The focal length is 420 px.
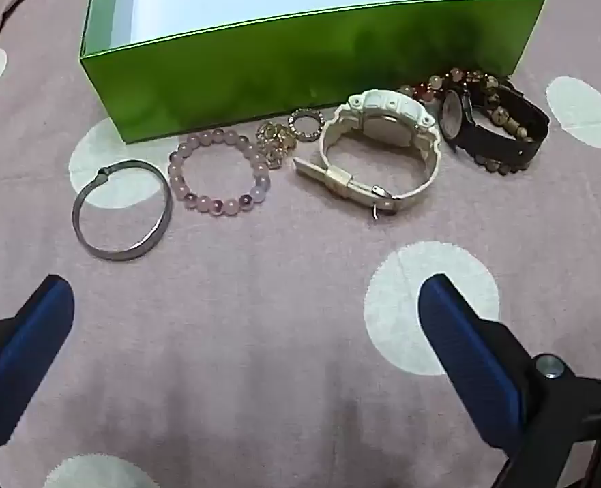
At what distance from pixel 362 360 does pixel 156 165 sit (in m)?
0.156

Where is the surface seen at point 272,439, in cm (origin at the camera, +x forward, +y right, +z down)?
(17.9, -1.0, 9.1)

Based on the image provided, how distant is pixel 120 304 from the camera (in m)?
0.200

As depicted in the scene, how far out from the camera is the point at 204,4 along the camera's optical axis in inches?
11.18

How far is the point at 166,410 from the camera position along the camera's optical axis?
0.181 m

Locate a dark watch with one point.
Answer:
(490,125)

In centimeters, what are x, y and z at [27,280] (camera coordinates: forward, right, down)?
(20.0, -15.1, 2.8)

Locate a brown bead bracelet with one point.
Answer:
(456, 82)

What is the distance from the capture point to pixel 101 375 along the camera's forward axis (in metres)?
0.185

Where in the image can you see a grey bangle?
(122,210)

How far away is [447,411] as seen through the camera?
0.603 ft

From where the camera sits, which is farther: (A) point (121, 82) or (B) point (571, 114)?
(B) point (571, 114)

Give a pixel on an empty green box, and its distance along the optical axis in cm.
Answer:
(286, 67), 20.7 cm

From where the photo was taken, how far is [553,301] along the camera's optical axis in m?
0.203

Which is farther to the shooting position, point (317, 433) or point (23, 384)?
point (317, 433)

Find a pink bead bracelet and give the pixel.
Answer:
(221, 172)

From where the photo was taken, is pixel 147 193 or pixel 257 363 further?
pixel 147 193

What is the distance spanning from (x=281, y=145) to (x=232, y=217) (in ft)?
0.168

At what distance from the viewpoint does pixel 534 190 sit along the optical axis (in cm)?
22.9

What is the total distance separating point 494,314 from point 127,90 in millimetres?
225

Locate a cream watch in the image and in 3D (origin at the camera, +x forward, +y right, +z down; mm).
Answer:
(374,152), at (237, 44, -52)

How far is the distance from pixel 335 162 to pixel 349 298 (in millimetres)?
78

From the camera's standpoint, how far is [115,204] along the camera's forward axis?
22.1 centimetres
